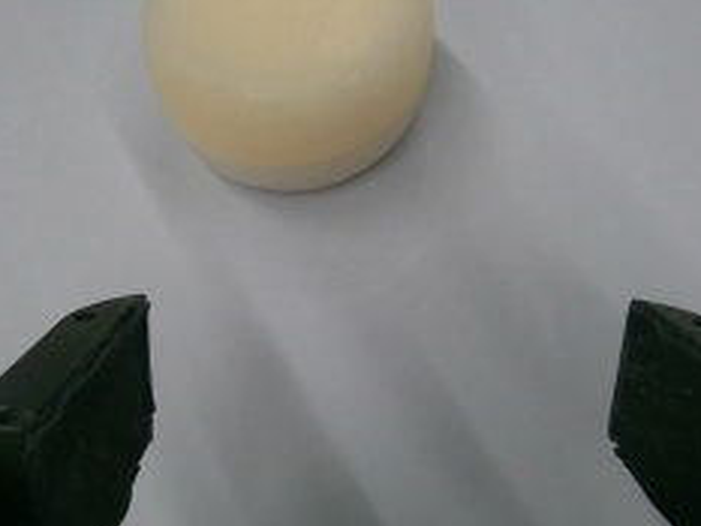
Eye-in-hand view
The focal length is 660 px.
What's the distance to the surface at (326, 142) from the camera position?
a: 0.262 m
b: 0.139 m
b
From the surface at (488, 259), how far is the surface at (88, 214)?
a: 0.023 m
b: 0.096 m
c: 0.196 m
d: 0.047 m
b
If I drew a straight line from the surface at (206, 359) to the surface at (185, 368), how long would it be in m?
0.005 m
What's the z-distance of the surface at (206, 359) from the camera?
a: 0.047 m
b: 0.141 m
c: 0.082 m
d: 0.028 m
b
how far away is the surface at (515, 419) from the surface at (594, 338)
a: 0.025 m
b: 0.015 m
a
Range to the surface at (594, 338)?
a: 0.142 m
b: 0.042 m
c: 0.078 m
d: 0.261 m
a
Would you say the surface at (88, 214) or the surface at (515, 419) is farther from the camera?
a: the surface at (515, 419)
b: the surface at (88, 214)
b
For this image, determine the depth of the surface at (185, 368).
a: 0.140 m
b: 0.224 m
a
